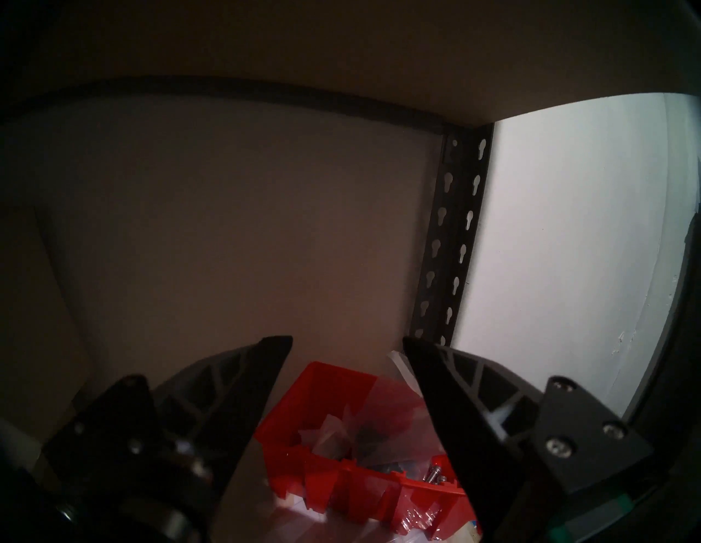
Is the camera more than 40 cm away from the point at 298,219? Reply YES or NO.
NO
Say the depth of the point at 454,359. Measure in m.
Its depth is about 0.092 m.
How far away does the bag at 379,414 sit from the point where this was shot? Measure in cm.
20.2 cm.
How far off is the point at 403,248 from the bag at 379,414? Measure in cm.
18.0 cm or so.
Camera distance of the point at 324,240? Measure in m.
The camera is 0.286 m from the point at 324,240.
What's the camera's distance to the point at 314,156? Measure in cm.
Its depth is about 25.7 cm.
